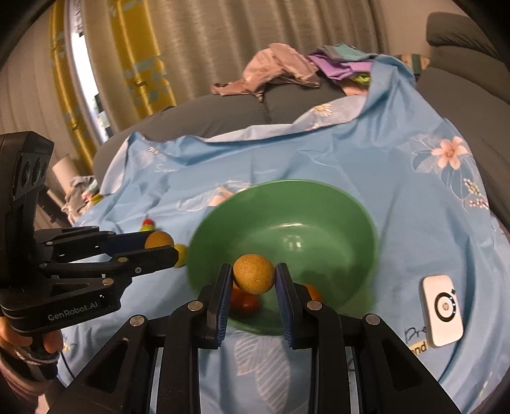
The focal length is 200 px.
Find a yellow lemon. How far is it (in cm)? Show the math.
Pixel: (254, 272)
Edges: (233, 274), (274, 274)
Span in the image = 274 - 233 = 41 px
Physical span ≈ 2.4 cm
Distance from the camera = focal length · physical span / span in the image = 200 · 2.4 / 41 = 11.7 cm
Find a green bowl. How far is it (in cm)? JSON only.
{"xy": [310, 226], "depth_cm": 27.8}
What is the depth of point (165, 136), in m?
0.570
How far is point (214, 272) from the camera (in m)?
0.240
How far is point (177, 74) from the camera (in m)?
0.788
